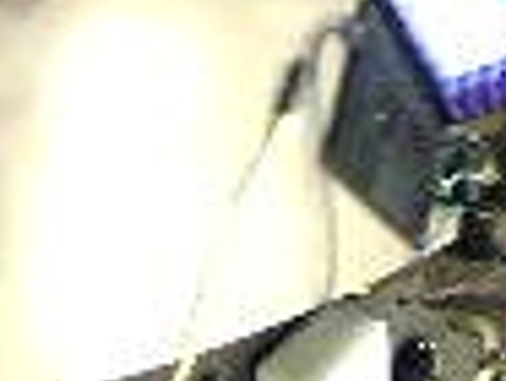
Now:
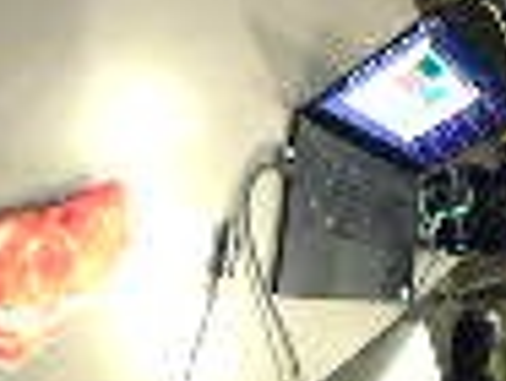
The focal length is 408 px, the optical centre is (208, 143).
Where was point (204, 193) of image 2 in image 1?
[280, 19]
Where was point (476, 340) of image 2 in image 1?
[416, 363]
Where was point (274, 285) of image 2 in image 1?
[327, 152]
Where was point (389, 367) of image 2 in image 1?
[345, 356]
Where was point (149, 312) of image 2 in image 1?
[205, 116]
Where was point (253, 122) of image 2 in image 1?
out of view
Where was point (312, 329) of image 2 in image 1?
[344, 230]
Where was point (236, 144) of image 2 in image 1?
out of view
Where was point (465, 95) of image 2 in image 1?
out of view
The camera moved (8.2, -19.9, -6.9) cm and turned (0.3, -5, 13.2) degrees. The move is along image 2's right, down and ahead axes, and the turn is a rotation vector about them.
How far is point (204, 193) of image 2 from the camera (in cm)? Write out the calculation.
Same point in image 1: (280, 19)
Lens distortion: small
With the camera's turn undone = (280, 19) rotated by (-0.3, 5, -13.2) degrees = (286, 2)
Parallax in y = 2 - 193 = -191 px
Pixels from centre = 2 - 143 = -141 px
Depth = (focal length · move down - pixels from centre · move ahead) / parallax = (408 · (-19.9) - (-141) · (-6.9)) / (-191) = (-8119.2 - 972.9) / (-191) = -9092.1 / (-191) = 47.6 cm
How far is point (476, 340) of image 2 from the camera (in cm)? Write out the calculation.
Same point in image 1: (416, 363)
Lens distortion: too large to triangulate
Estimated depth ≈ 203.6 cm
